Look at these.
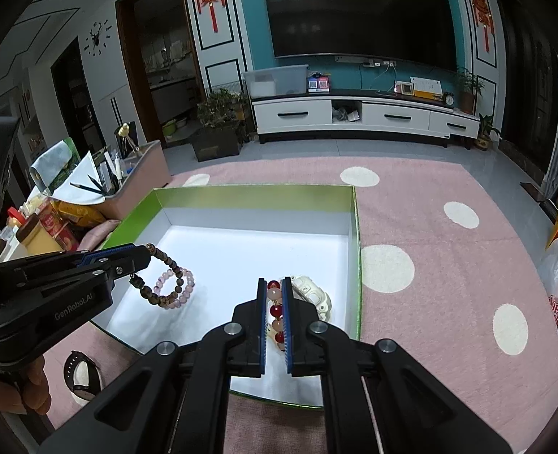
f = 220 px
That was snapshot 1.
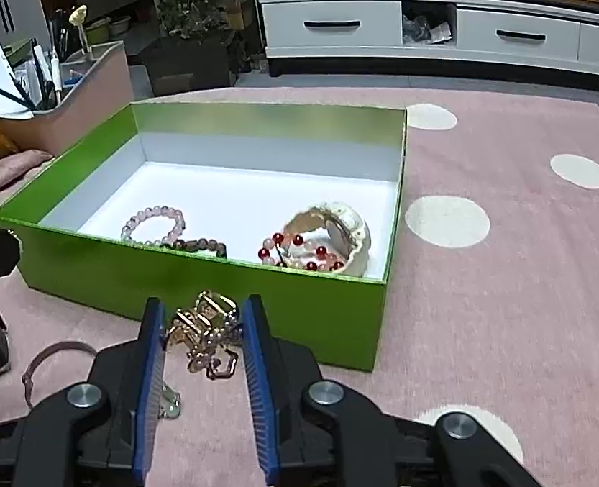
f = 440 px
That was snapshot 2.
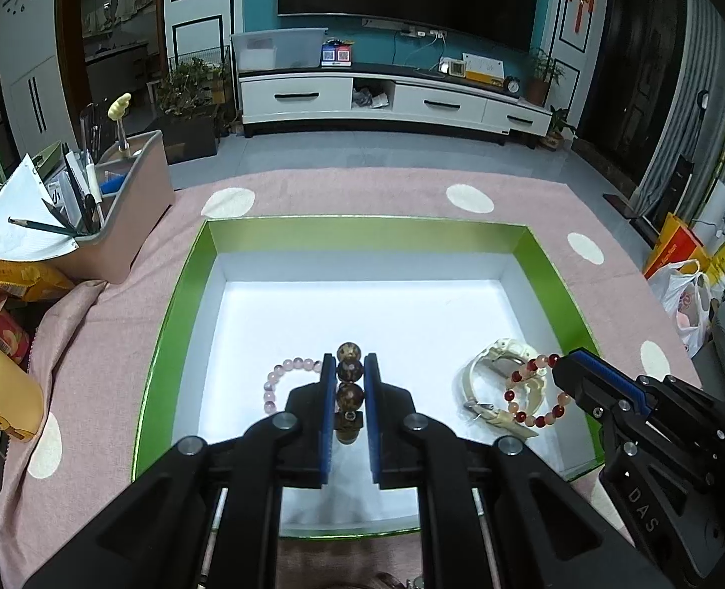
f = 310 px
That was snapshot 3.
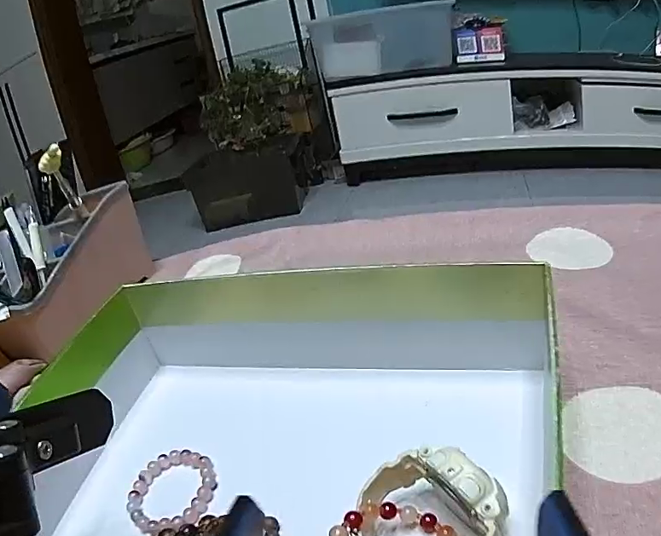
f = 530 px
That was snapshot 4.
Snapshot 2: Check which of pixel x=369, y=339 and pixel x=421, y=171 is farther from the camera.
Pixel x=421, y=171.
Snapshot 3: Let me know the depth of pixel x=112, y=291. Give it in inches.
About 9.5 inches.
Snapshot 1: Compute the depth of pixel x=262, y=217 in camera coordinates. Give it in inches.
About 10.8 inches.
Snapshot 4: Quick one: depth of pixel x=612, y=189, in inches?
About 59.1 inches.
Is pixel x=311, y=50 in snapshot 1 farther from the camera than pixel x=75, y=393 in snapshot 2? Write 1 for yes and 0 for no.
1
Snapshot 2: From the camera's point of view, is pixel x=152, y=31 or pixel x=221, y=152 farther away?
Pixel x=152, y=31.
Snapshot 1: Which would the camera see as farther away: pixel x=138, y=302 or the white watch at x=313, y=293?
Pixel x=138, y=302.
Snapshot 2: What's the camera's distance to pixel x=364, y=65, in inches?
About 71.0 inches.
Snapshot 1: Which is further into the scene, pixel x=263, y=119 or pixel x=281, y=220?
Pixel x=263, y=119.
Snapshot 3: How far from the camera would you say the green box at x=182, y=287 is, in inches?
About 6.8 inches.
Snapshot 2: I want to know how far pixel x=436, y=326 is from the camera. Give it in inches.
About 10.7 inches.
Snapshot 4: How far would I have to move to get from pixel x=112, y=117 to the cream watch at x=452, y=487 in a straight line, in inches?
About 125.9 inches.
